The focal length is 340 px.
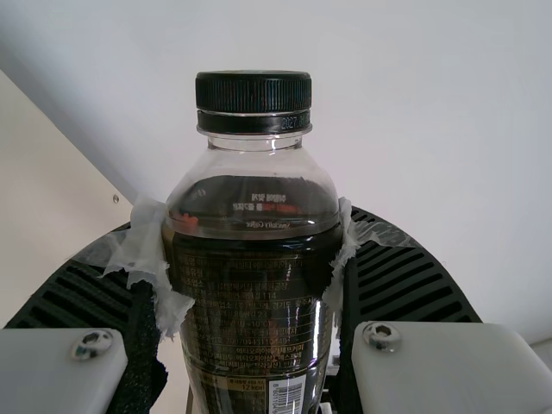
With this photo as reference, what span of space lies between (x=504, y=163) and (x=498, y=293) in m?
0.70

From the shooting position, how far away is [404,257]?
0.308 feet

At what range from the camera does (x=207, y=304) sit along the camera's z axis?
0.319 ft

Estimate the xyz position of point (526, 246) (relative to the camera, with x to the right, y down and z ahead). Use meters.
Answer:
(0.628, 0.112, 0.834)

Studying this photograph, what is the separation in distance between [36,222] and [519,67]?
670 millimetres

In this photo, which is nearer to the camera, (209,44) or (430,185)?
(209,44)

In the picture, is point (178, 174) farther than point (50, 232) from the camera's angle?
Yes

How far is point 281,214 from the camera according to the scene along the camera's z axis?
9.4cm

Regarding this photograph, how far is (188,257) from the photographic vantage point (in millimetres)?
94

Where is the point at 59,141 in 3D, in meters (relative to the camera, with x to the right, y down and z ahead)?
(-0.305, -0.084, 0.469)

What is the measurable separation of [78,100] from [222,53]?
0.23 meters

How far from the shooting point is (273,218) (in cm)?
9.3

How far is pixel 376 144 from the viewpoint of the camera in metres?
0.55

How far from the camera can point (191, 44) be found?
413 millimetres

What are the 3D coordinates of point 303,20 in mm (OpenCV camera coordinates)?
(31, -210, 387)

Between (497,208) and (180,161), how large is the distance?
2.116ft

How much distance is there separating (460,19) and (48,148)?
0.55 metres

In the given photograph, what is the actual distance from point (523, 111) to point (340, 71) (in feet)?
1.00

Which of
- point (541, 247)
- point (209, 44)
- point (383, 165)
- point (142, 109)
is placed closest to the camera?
point (209, 44)

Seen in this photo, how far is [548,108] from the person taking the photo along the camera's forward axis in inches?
20.06

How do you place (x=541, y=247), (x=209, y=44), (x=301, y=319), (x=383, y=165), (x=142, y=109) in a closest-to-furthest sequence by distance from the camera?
(x=301, y=319) → (x=209, y=44) → (x=142, y=109) → (x=383, y=165) → (x=541, y=247)

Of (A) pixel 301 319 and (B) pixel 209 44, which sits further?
(B) pixel 209 44

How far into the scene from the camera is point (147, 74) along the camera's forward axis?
448 millimetres
